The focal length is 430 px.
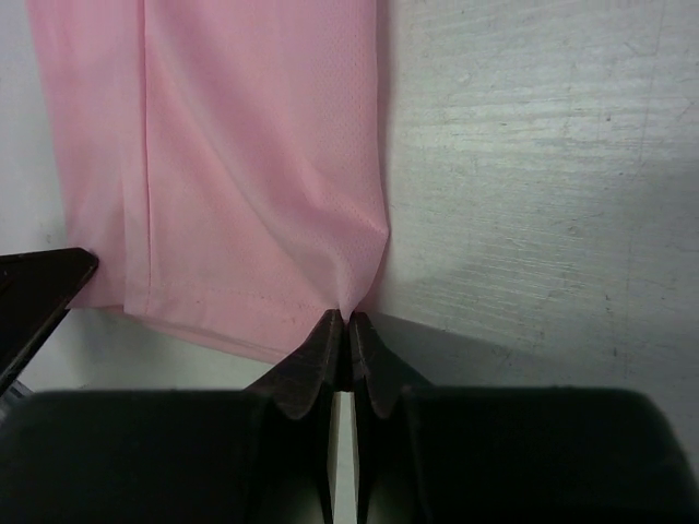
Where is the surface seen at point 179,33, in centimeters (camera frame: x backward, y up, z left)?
(-17.9, 9.6, 7.1)

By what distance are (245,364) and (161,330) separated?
0.208 ft

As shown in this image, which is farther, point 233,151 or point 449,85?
point 233,151

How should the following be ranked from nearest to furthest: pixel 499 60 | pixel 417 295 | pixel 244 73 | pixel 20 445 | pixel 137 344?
pixel 20 445, pixel 499 60, pixel 417 295, pixel 244 73, pixel 137 344

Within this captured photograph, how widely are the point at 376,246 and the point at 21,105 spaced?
295 millimetres

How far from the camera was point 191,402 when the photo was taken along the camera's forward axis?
0.033 meters

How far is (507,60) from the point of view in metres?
0.111

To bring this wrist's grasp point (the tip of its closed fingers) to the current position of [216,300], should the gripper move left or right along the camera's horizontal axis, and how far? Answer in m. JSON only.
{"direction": "left", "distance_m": 0.056}

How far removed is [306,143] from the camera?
0.486 feet

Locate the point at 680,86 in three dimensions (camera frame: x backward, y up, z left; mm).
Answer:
(-92, 38, -72)

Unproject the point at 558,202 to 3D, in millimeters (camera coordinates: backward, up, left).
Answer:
(-109, 15, -54)

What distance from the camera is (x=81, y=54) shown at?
0.233 meters

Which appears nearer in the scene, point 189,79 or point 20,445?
point 20,445

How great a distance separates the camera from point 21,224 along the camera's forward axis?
321 millimetres

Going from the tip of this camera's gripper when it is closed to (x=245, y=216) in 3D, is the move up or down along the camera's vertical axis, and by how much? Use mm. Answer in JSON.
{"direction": "up", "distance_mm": 37}

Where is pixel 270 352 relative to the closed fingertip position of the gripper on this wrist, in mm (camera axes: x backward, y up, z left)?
(-28, -19, 29)

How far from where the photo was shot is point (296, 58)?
5.72 inches

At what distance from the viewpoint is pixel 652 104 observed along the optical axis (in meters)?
0.095

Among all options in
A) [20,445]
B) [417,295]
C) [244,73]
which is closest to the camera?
[20,445]

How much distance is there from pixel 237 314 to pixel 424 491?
16.6 cm

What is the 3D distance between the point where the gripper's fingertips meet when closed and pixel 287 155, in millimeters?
60

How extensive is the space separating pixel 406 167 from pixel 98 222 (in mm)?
196

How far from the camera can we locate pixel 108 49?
21.6 cm

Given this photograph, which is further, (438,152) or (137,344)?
(137,344)

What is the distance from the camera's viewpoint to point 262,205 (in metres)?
0.161

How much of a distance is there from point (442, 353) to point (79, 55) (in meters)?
0.249

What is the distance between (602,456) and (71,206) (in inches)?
11.77
